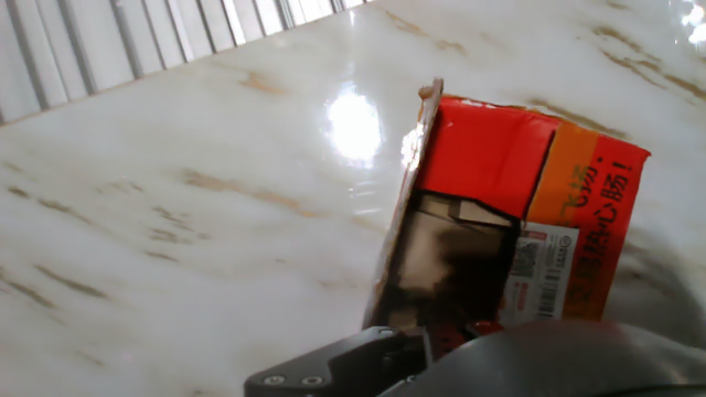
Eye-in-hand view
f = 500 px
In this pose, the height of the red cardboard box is six inches.
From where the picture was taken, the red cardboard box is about eleven inches away.
